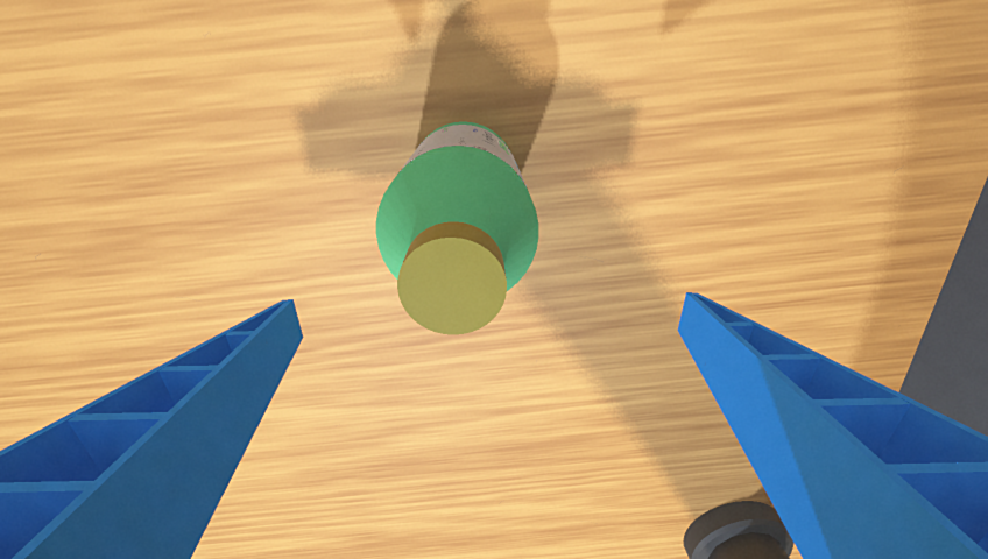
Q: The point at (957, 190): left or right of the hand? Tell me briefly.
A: Right for the point at (957, 190).
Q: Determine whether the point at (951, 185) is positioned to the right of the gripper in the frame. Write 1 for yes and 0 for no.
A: 1
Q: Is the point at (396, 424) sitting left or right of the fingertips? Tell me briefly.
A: That's left.
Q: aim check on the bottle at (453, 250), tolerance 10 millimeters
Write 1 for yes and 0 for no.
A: 0
